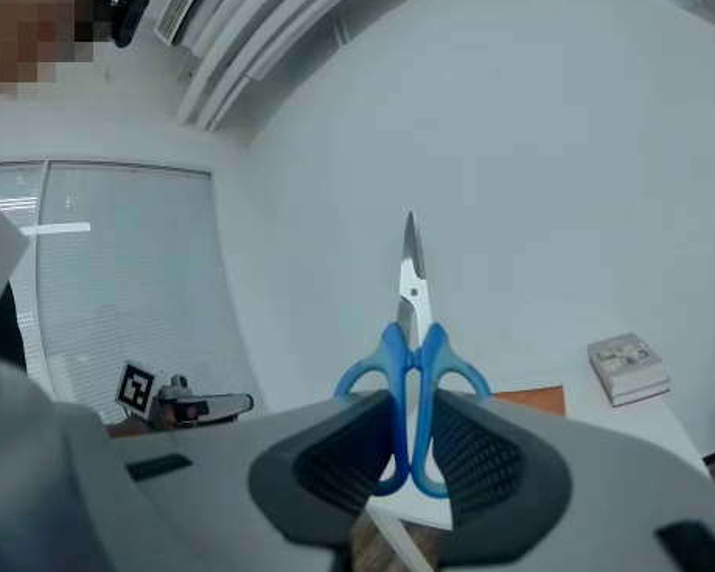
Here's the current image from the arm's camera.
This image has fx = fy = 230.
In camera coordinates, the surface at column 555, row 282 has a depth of 58.9 cm.
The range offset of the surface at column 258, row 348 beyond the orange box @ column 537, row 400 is 94.7 cm.
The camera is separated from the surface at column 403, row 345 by 11.3 cm.
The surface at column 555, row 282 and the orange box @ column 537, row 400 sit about 38.9 cm from each other.
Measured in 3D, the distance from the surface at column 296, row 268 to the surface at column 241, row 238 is 45.1 cm.
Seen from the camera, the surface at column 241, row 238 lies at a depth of 151.1 cm.
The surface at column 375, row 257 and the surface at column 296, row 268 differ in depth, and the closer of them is the surface at column 375, row 257.
